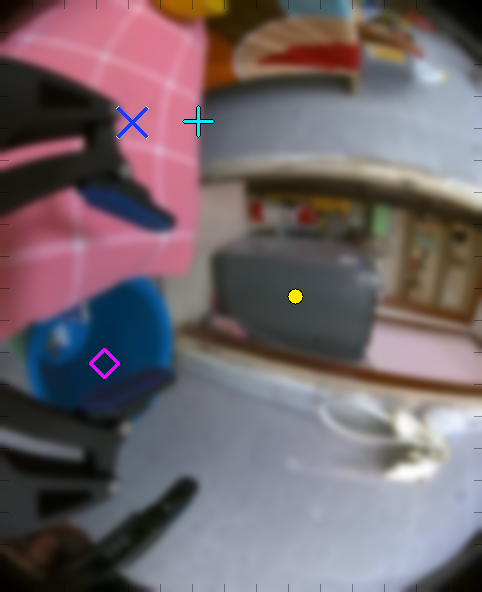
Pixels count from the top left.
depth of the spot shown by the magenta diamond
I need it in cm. About 43.4 cm.
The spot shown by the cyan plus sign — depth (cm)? Its depth is about 24.9 cm.
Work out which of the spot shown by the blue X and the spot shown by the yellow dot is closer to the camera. That's the spot shown by the blue X.
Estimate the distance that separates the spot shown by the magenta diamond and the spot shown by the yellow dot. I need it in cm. 85.3 cm
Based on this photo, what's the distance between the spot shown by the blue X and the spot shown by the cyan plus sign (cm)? That's roughly 11.9 cm.
